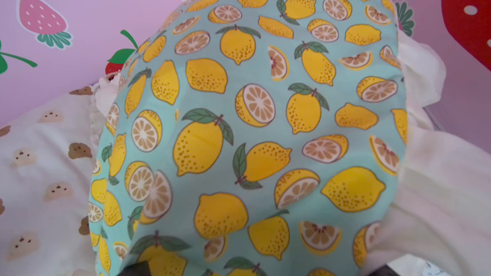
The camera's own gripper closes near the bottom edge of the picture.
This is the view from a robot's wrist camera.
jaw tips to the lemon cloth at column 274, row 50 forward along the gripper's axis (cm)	7.2
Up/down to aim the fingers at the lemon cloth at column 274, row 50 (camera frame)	up
